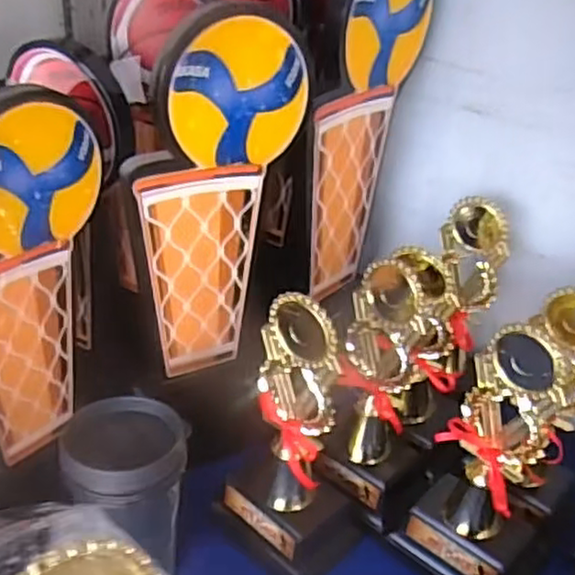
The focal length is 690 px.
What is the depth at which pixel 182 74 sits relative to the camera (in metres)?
0.505

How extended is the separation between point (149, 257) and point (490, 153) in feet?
1.175

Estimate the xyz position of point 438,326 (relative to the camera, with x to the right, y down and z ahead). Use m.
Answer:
(0.132, 0.035, 0.597)

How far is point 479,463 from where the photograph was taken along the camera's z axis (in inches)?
21.33

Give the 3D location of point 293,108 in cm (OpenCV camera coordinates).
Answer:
(0.6, -14.1, 56.3)

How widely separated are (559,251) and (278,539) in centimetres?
39.9

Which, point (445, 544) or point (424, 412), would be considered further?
point (424, 412)

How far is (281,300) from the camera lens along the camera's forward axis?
0.500 meters

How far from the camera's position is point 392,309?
55.0 cm

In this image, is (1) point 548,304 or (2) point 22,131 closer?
(2) point 22,131

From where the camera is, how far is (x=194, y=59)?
0.505 metres

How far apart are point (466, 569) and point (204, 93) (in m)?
0.430

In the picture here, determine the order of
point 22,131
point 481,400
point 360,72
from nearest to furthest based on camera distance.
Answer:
point 22,131, point 481,400, point 360,72

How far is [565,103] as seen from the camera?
636 mm

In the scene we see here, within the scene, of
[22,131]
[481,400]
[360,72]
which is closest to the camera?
[22,131]

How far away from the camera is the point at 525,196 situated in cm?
69.2

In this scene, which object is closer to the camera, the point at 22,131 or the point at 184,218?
the point at 22,131

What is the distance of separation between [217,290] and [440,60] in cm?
31.1

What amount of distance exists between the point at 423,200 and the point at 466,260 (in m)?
0.108

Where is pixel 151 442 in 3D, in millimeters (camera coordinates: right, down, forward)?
(-96, 110, 485)

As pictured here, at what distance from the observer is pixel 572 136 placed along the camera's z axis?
0.642 m

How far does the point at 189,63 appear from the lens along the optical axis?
0.504 m

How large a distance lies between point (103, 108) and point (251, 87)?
11.1 cm
